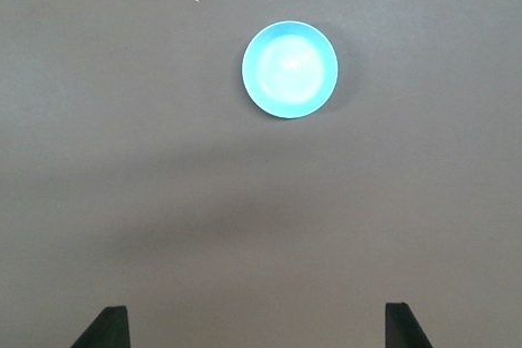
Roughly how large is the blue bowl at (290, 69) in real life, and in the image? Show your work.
Physical size ≈ 12.5 cm
Edges: (289, 20), (289, 118)
Apparent size = 118 - 20 = 98 px
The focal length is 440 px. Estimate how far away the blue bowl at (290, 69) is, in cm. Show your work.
Distance = focal length · physical size / apparent size = 440 · 12.5 / 98 = 56.1 cm
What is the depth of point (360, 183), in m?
0.615
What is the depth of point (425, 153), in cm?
60.6
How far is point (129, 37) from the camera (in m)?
0.590
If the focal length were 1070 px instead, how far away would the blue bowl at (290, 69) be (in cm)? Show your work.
Distance = focal length · physical size / apparent size = 1070 · 12.5 / 98 = 136.5 cm
